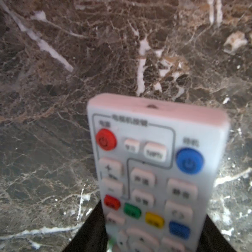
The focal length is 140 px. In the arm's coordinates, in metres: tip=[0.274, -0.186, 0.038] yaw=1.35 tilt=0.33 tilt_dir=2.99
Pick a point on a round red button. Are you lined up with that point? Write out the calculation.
Round red button: pixel (106, 139)
Where the gripper would land: (146, 178)
Error right in the image ≈ -0.014 m
Error up in the image ≈ 0.049 m
Image right, in the arm's axes = (cos(yaw), sin(yaw)) = (cos(1.35), sin(1.35)) = (0.219, 0.976)
Image up, in the arm's axes = (-sin(yaw), cos(yaw)) = (-0.976, 0.219)
Move = error right × image right + error up × image up = -0.014 × (0.219, 0.976) + 0.049 × (-0.976, 0.219) = (-0.051, -0.003) m
Target = tip + move = (0.274, -0.186) + (-0.051, -0.003) = (0.223, -0.189) m
Distance to move = √((-0.051)² + (-0.003)²) = 0.051 m
Lined up (within 0.02 m)? 0.051 ≥ 0.02, so no
